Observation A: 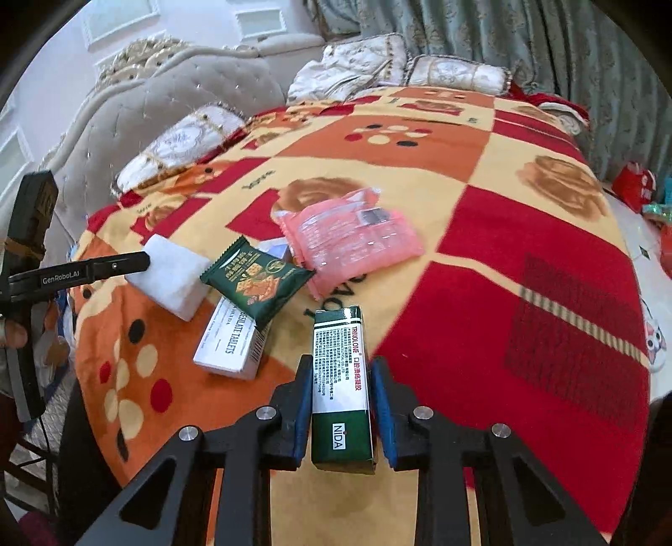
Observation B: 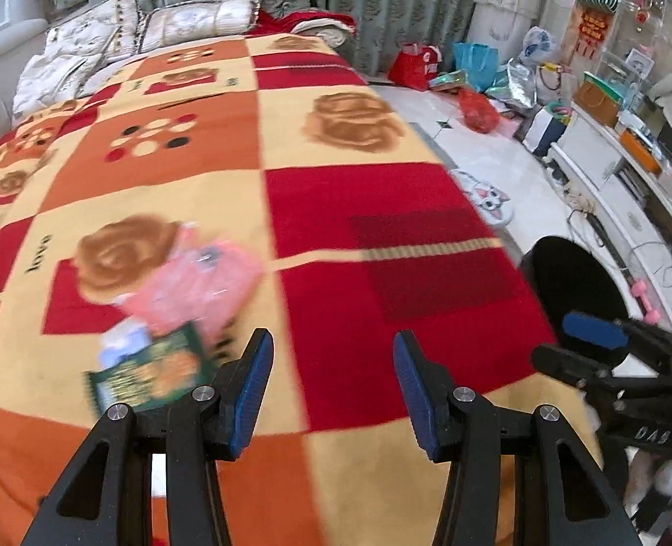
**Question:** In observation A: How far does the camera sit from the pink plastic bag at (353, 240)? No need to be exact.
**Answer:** Judging by eye, the pink plastic bag at (353, 240) is 18 cm from the camera.

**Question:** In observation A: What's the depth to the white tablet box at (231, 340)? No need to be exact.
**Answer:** In camera coordinates, the white tablet box at (231, 340) has a depth of 16 cm.

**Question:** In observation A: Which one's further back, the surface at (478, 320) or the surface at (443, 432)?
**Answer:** Of the surface at (478, 320) and the surface at (443, 432), the one farther from the camera is the surface at (478, 320).

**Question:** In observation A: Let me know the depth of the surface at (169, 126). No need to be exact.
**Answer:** From where the picture was taken, the surface at (169, 126) is about 80 cm away.

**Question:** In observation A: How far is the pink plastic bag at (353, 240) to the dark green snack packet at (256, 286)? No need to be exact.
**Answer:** The actual distance between the pink plastic bag at (353, 240) and the dark green snack packet at (256, 286) is close to 8 cm.

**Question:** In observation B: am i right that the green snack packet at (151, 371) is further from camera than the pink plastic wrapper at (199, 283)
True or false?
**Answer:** False

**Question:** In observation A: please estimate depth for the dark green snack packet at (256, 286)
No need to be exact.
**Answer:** From where the picture was taken, the dark green snack packet at (256, 286) is about 17 cm away.

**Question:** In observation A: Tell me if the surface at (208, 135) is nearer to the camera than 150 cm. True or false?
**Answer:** True

